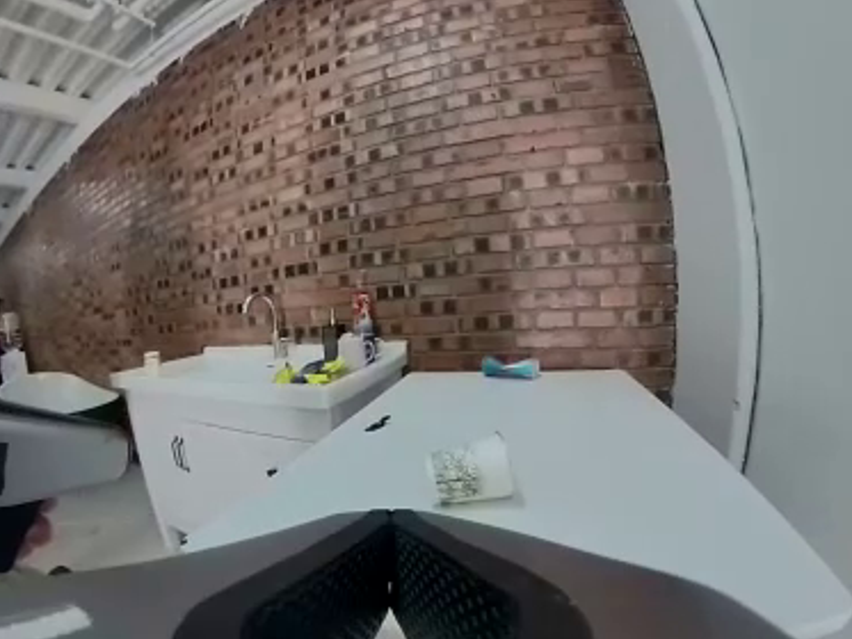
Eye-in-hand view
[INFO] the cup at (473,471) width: 7.9 centimetres.
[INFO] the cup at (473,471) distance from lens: 32.2 centimetres.
